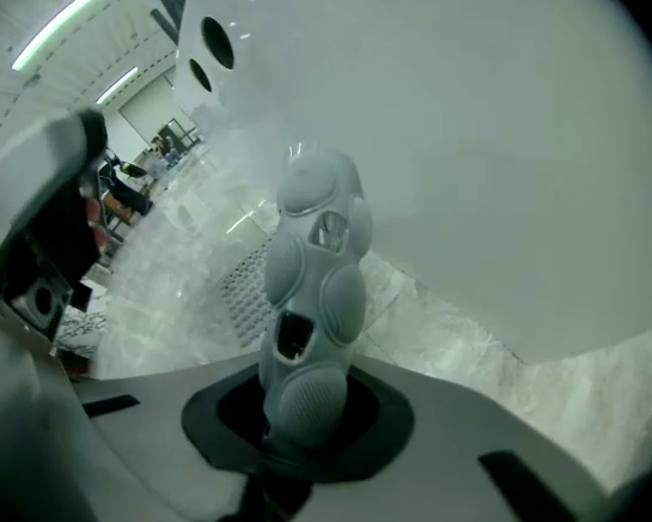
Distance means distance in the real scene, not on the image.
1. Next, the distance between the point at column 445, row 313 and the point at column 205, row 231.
93.7 centimeters.
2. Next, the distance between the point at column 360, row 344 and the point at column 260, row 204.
62.7 centimeters.
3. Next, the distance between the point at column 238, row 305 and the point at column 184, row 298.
30.0 centimeters.
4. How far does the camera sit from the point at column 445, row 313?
29.5 centimeters.
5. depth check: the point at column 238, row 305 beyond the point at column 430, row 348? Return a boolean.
True
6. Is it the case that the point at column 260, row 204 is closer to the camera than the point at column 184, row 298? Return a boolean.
False
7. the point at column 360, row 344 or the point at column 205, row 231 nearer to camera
The point at column 360, row 344.
